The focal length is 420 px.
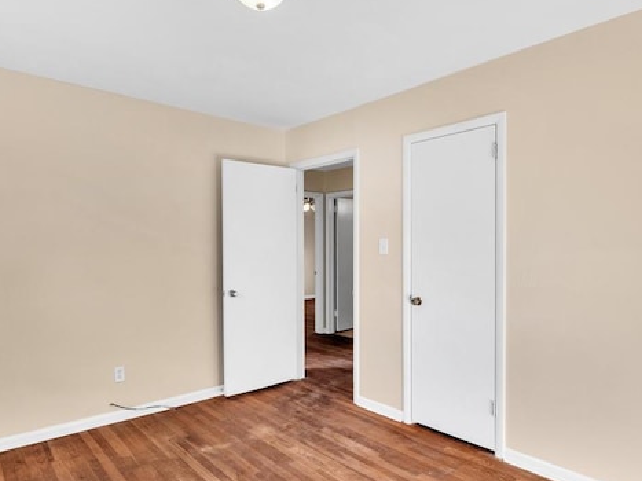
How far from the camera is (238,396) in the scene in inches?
140

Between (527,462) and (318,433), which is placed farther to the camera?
(318,433)

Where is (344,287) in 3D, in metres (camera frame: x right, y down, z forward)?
(0.32, 0.69, 6.02)

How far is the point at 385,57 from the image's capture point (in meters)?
2.54

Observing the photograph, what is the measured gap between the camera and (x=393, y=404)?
3.14 m

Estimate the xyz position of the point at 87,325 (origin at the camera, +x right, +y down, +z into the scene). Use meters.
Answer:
(-1.68, 0.61, 2.88)

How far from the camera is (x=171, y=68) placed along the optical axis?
2629 mm

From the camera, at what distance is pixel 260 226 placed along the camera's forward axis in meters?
3.70

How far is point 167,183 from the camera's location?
130 inches

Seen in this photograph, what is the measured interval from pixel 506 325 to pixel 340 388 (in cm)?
177

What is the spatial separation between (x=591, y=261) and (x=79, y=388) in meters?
3.31

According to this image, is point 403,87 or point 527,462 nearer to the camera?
point 527,462

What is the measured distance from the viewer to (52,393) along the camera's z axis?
2725mm

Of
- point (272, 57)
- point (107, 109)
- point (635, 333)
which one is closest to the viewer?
point (635, 333)

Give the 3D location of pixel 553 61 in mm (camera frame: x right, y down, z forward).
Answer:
(1272, -985, 2382)

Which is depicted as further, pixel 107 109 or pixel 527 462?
pixel 107 109

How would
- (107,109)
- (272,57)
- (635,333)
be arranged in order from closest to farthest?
(635,333), (272,57), (107,109)

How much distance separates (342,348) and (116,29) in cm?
419

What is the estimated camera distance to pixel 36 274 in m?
2.67

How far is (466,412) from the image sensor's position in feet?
8.92

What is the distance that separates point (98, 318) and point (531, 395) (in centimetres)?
289

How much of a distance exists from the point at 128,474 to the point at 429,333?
208 cm

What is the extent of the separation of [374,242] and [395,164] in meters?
0.62
